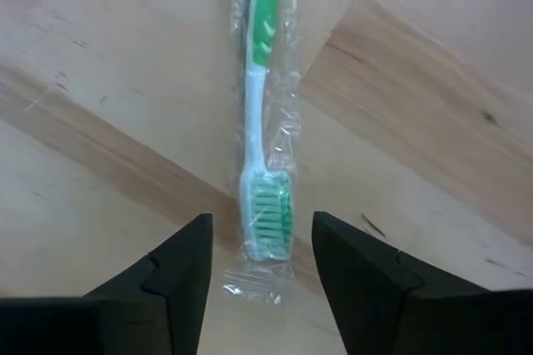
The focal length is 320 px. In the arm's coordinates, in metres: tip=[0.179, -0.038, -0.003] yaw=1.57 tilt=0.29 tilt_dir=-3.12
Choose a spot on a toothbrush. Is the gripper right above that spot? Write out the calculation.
Toothbrush: pixel (265, 185)
Where the gripper would land: (268, 229)
Error right in the image ≈ -0.001 m
Error up in the image ≈ 0.015 m
Image right, in the arm's axes = (cos(yaw), sin(yaw)) = (cos(1.57), sin(1.57)) = (0.001, 1.000)
Image up, in the arm's axes = (-sin(yaw), cos(yaw)) = (-1.000, 0.001)
Move = error right × image right + error up × image up = -0.001 × (0.001, 1.000) + 0.015 × (-1.000, 0.001) = (-0.015, -0.001) m
Goal = tip + move = (0.179, -0.038) + (-0.015, -0.001) = (0.164, -0.039) m
Distance to move = √((-0.015)² + (-0.001)²) = 0.015 m
Lined up (within 0.02 m)? 0.015 < 0.02, so yes
